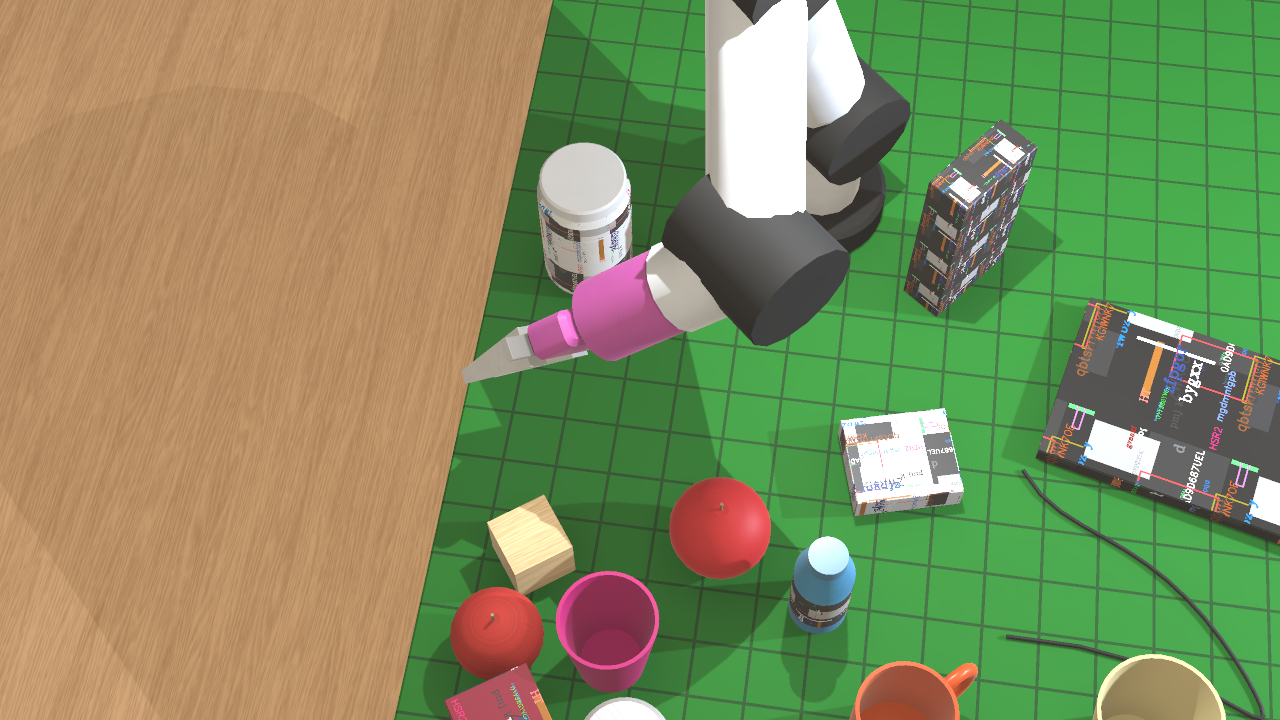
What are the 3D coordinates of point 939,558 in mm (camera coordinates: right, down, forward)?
(239, 158, 1367)

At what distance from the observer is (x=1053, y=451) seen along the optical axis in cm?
139.4

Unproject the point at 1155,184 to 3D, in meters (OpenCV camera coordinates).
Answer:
(0.461, -0.157, 1.533)

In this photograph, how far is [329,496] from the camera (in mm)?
2324

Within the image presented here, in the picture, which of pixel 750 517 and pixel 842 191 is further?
pixel 842 191

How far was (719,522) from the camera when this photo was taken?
51.41 inches

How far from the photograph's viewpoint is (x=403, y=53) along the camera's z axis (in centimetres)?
268.1

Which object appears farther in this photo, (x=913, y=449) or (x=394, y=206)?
(x=394, y=206)

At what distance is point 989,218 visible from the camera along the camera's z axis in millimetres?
1387

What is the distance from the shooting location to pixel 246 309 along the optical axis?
2.465 metres

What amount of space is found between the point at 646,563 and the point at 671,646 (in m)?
0.072

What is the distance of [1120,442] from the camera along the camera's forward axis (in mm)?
1397

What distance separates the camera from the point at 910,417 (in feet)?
4.586

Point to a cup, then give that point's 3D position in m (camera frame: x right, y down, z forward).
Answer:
(608, 628), at (-0.025, 0.210, 1.337)

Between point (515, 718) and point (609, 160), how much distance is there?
455 millimetres

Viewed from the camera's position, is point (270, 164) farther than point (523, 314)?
Yes

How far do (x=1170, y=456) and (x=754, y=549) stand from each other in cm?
35.7

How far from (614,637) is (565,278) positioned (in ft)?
1.036
